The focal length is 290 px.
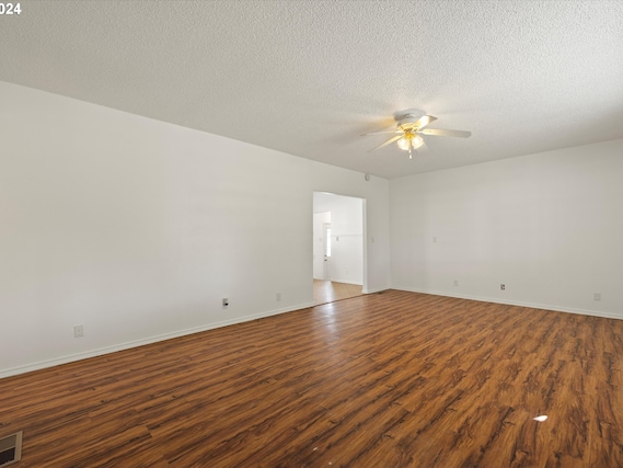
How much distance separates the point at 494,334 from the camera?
3566 millimetres

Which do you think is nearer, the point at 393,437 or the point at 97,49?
the point at 393,437

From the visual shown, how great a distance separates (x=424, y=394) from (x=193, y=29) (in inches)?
126

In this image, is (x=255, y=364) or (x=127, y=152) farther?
(x=127, y=152)

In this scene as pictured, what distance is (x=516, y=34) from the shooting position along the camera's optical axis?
6.53 ft

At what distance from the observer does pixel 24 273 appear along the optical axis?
2.82 meters

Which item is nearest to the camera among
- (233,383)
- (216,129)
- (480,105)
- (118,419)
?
(118,419)

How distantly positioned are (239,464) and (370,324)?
2.82 metres

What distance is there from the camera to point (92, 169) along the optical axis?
319 cm

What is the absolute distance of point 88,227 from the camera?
3.15 meters

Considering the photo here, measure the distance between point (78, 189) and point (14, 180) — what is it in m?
0.46

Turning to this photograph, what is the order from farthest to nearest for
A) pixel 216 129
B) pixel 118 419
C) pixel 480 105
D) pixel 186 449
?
pixel 216 129, pixel 480 105, pixel 118 419, pixel 186 449

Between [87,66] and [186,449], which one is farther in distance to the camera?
[87,66]

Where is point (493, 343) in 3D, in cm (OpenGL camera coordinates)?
(213, -127, -327)

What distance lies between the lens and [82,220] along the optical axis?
3.12 metres

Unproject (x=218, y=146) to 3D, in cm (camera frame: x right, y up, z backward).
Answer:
(-131, 125, -417)

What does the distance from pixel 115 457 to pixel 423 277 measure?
606cm

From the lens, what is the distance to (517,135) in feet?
13.2

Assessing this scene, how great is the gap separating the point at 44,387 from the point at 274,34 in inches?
133

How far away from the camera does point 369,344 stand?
3315mm

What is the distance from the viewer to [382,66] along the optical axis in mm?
2415

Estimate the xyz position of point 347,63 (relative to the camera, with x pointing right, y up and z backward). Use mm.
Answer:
(308, 1418, -2378)

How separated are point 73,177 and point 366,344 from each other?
3.63 m
